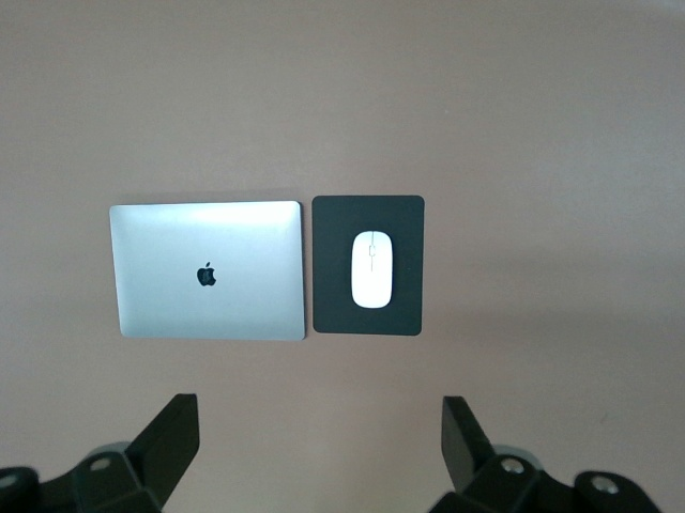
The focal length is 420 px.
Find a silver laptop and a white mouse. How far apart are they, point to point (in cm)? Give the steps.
Silver laptop: pixel (206, 269), depth: about 63.7 cm
White mouse: pixel (371, 248), depth: about 59.9 cm
Gap in the image plane: about 25.4 cm
Depth gap = 63.7 - 59.9 = 3.8 cm
Distance = sqrt(gap in the image plane^2 + depth gap^2) = sqrt(25.4^2 + 3.8^2) = 25.7 cm
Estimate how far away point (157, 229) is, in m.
0.64
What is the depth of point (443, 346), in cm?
62.2
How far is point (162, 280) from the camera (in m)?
0.65
